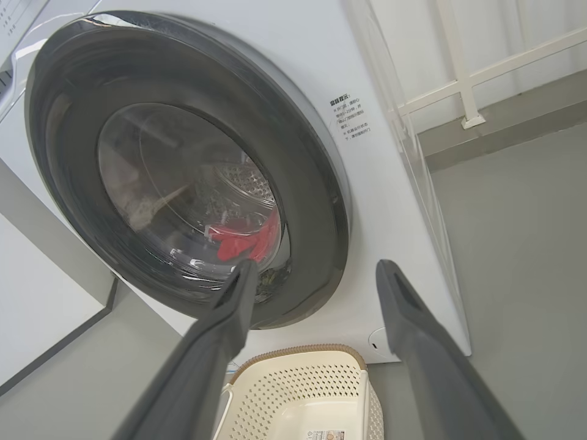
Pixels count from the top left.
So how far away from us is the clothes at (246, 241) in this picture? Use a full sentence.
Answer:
The estimated depth of the clothes at (246, 241) from the camera is 51.2 centimetres.
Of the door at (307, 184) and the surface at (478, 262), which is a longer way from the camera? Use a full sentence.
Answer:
Between the surface at (478, 262) and the door at (307, 184), the one that lies farther from the camera is the surface at (478, 262).
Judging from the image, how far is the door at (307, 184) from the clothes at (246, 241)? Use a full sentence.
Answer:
Going straight from the door at (307, 184) to the clothes at (246, 241) covers 23.5 centimetres.
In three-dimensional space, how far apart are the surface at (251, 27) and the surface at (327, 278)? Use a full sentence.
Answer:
Between the surface at (251, 27) and the surface at (327, 278), the distance is 28.5 centimetres.
